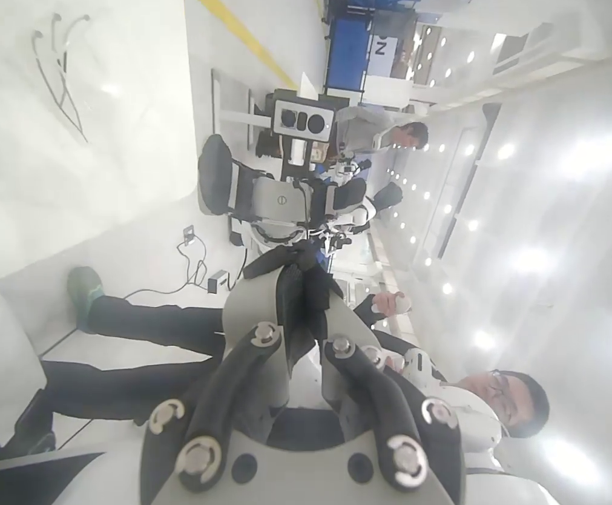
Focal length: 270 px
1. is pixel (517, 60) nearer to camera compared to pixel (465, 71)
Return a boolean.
True
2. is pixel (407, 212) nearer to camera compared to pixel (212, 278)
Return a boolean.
False
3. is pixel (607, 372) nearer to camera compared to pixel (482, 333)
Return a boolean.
True
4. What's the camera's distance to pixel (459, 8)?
Approx. 4.63 m
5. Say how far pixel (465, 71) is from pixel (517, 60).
Approx. 1.30 m
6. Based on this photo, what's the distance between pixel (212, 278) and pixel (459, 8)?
Approx. 5.70 m
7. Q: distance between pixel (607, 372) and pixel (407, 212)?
Approx. 4.68 m
